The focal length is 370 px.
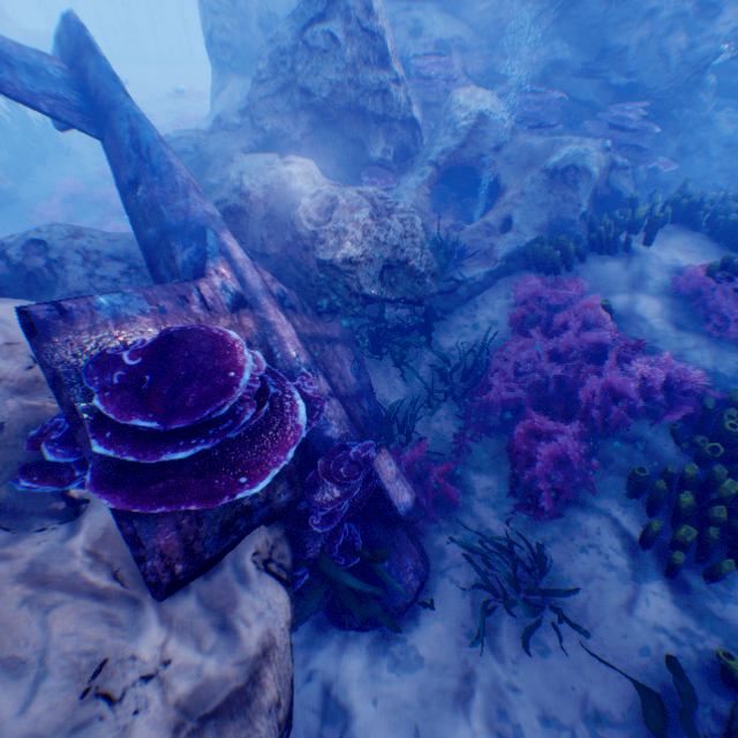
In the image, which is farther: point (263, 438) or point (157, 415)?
point (263, 438)

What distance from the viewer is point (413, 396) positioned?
6410mm

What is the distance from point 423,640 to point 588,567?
202 centimetres

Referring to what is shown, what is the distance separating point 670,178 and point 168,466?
45.0 feet

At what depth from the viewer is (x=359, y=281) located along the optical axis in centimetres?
510

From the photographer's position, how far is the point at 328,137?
7.89m

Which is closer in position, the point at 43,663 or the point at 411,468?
the point at 43,663

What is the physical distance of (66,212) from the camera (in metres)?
14.6

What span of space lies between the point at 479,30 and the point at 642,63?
428cm

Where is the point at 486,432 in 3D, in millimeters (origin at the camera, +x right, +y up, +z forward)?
(1857, -1016, 5855)

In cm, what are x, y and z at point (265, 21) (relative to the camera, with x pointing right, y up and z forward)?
(-352, 1185, 1258)

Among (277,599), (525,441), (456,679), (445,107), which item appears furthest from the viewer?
(445,107)

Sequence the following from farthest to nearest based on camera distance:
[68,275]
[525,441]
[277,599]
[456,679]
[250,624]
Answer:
[68,275] > [525,441] > [456,679] > [277,599] > [250,624]

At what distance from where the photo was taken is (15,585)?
7.50 ft

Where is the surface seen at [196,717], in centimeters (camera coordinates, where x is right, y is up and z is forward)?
(-107, -217, 229)

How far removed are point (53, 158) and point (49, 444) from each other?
2229 centimetres

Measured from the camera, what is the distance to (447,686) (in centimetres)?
379

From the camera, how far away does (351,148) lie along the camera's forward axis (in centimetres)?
810

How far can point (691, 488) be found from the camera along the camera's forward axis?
160 inches

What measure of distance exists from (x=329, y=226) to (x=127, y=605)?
4.68 metres

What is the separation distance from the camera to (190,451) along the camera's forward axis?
2.76 meters

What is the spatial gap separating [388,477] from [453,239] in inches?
234

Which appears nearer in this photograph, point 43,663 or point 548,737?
point 43,663
